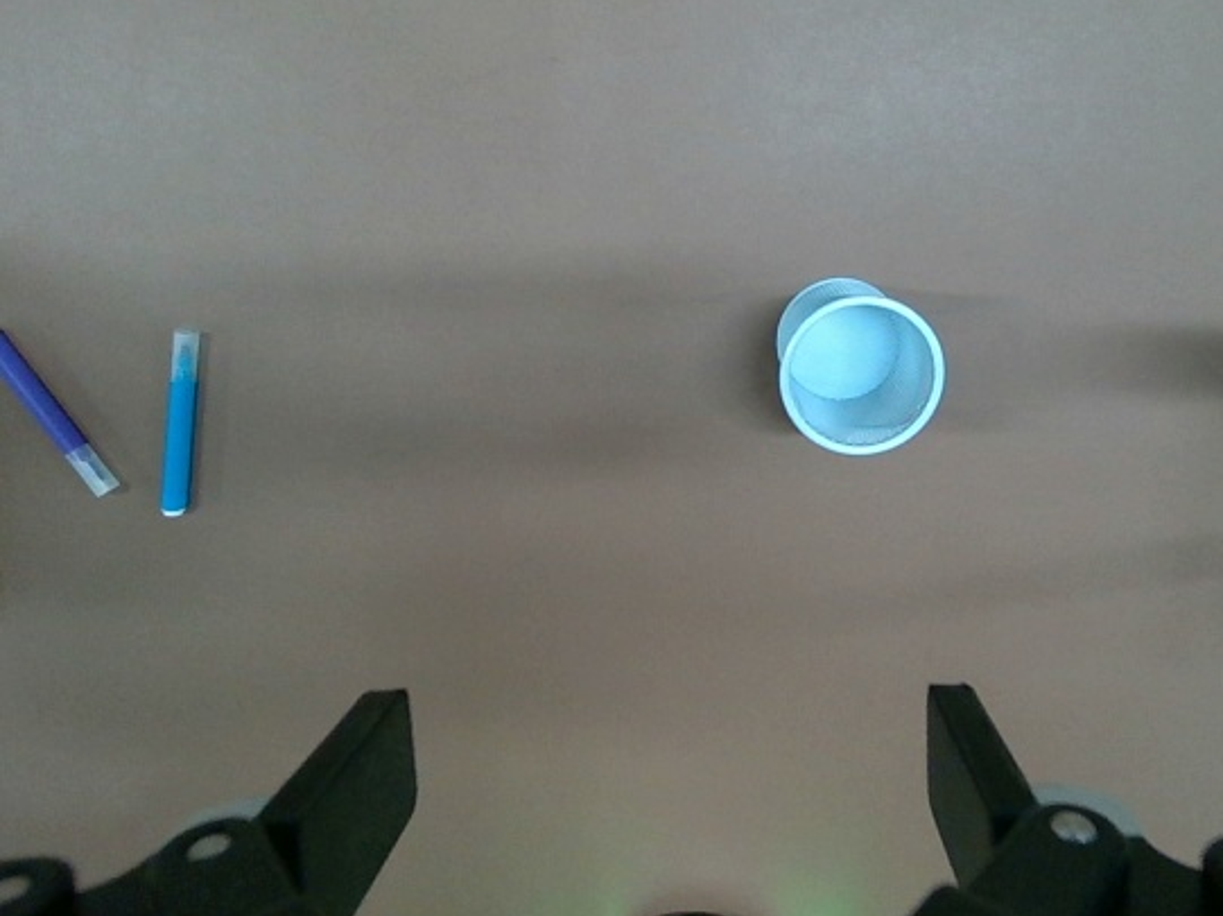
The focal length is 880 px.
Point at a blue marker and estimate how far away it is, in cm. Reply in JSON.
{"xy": [177, 424], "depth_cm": 58.4}
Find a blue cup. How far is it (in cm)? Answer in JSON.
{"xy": [860, 367], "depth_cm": 57.3}
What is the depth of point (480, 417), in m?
0.591
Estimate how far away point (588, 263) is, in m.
0.565
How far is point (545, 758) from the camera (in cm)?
65.5
